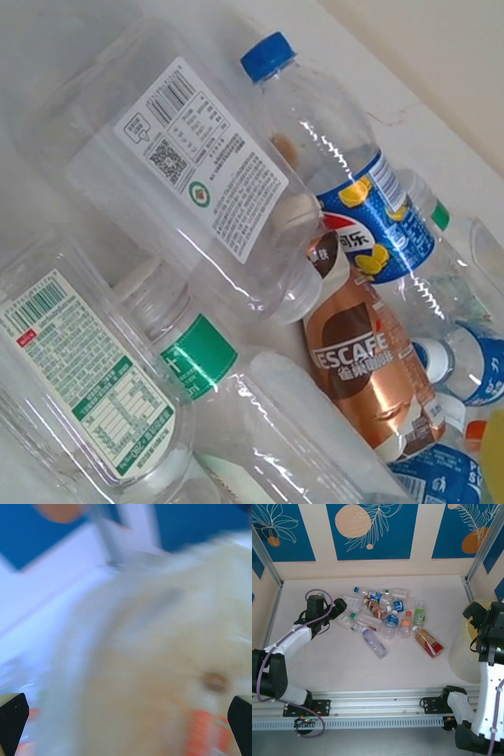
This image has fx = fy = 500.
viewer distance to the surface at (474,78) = 477 millimeters.
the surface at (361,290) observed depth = 298 millimeters.
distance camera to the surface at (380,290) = 344 millimeters.
